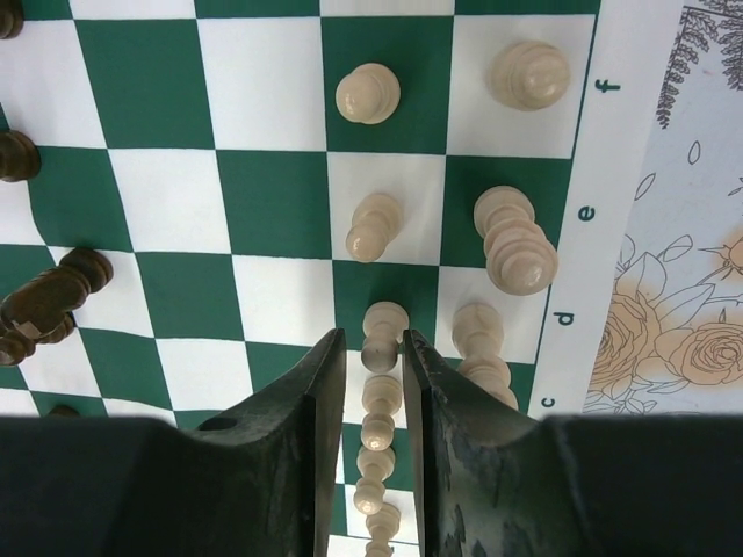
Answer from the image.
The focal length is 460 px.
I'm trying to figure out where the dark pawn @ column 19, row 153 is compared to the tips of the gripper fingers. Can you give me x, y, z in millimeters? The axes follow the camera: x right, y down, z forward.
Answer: [-118, -63, 1]
